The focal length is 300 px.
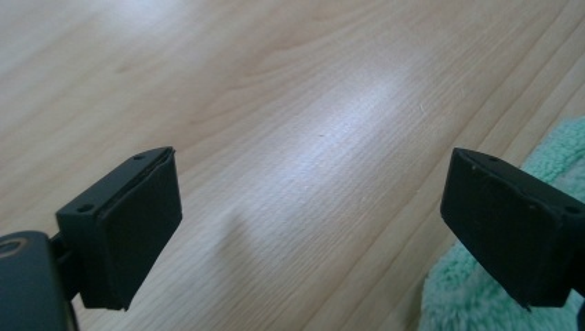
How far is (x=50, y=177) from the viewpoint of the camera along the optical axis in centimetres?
14.4

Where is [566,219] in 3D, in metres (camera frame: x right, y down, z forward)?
(0.056, 0.011, 0.060)

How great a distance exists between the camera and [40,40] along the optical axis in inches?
6.76

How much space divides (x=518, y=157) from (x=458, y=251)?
5.9cm

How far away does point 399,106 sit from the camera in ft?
0.496

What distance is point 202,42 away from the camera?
168mm

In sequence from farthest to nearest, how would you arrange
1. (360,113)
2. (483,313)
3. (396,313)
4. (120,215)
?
(360,113) → (396,313) → (483,313) → (120,215)

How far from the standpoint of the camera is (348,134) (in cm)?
14.7

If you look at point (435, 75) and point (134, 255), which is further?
point (435, 75)

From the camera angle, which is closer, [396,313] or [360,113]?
[396,313]

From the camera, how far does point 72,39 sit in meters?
0.171

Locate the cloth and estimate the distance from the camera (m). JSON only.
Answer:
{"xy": [483, 304], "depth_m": 0.096}

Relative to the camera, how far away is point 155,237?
83 millimetres

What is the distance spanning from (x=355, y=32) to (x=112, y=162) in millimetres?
145

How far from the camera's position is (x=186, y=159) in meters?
0.145

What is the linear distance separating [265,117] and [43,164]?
0.366ft

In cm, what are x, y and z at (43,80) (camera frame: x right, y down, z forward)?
(-13.6, -4.7, 16.2)

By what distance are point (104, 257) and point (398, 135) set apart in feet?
0.420
